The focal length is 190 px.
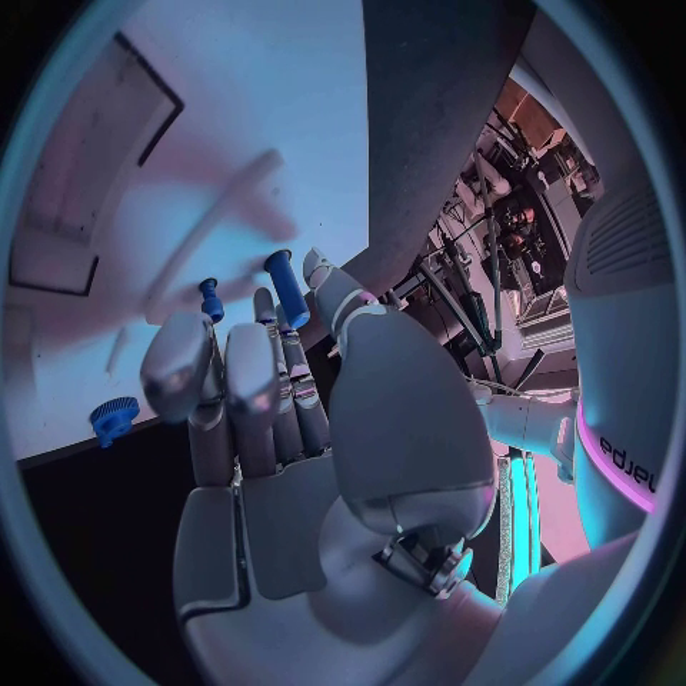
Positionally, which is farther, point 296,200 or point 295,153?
point 296,200

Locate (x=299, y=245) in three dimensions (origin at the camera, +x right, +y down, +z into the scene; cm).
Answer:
(-2.9, -5.9, 13.6)

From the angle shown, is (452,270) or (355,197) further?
(452,270)

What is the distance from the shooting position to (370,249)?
0.24m

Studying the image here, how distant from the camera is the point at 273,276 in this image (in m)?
0.12

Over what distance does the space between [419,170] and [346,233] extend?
3.42 inches

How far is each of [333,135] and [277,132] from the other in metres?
0.03

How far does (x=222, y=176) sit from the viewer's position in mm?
61

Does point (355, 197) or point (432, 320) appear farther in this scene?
point (432, 320)

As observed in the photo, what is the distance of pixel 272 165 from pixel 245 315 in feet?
0.40

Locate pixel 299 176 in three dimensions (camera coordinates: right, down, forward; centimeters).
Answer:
(-2.0, -7.1, 8.7)

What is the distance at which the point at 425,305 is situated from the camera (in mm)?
1371

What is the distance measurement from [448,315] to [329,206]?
4.707 feet

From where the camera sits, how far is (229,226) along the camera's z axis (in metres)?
0.08

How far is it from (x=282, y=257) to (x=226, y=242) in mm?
41

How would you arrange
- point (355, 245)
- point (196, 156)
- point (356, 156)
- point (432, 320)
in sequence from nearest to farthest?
point (196, 156), point (356, 156), point (355, 245), point (432, 320)

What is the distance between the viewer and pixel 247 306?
159 millimetres

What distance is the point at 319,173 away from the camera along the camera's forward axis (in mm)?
93

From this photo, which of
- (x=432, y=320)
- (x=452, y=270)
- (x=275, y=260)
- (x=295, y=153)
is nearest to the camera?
(x=295, y=153)

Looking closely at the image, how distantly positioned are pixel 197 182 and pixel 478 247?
10.314 ft

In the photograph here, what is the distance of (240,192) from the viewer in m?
0.07

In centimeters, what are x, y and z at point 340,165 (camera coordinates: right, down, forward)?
(0.2, -8.5, 9.6)

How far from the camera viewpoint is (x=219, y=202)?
0.07 m
